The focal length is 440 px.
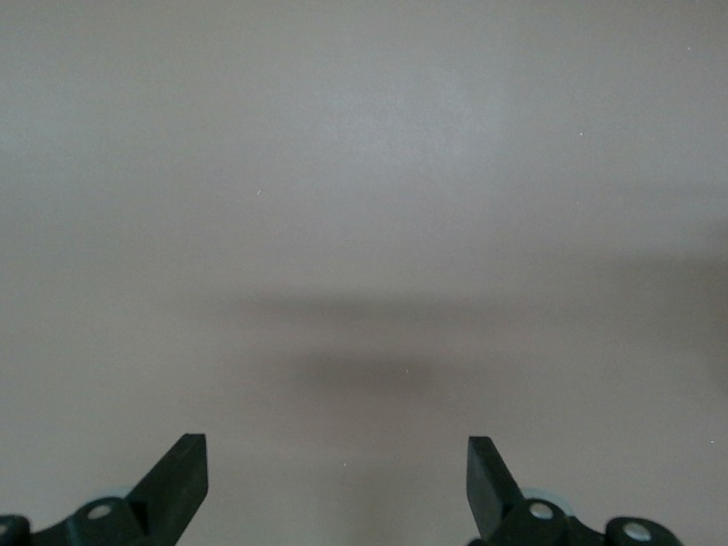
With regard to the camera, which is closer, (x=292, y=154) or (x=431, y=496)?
(x=292, y=154)

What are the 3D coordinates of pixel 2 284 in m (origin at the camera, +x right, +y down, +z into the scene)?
(-0.460, 0.009, 0.551)

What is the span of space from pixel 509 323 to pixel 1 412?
2.186 feet

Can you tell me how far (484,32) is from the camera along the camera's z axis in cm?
47.8

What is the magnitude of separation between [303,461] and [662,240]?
51.1cm

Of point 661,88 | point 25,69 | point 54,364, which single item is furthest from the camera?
point 54,364

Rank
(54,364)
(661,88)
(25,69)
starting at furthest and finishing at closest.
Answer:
(54,364), (25,69), (661,88)

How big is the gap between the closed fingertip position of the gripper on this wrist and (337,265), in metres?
0.36

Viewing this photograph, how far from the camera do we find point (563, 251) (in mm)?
511

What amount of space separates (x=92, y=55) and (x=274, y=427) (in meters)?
0.49

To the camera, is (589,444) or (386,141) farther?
(589,444)

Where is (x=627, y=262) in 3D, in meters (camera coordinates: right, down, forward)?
(0.302, -0.019, 0.509)

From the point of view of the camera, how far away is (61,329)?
0.56 meters

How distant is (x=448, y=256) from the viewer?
1.694ft

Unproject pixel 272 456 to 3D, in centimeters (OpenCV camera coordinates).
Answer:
(-12.3, 23.1, 56.9)

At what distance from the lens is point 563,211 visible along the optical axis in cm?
50.3

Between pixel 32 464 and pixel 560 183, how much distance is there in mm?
765

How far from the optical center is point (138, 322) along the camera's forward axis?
550 millimetres

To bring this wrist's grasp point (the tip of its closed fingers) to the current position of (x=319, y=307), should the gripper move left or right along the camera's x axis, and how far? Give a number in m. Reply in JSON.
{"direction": "left", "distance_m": 0.048}

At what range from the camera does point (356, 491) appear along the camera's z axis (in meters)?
0.57

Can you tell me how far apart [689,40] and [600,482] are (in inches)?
20.59

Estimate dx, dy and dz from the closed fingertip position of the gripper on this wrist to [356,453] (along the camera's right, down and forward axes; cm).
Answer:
(-0.4, 16.2, 39.7)

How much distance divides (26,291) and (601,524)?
0.79 meters

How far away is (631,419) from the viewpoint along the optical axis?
538 mm

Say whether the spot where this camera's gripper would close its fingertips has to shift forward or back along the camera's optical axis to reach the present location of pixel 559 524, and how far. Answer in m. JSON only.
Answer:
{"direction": "back", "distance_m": 0.065}

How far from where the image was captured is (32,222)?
537 millimetres

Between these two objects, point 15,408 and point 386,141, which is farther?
point 15,408
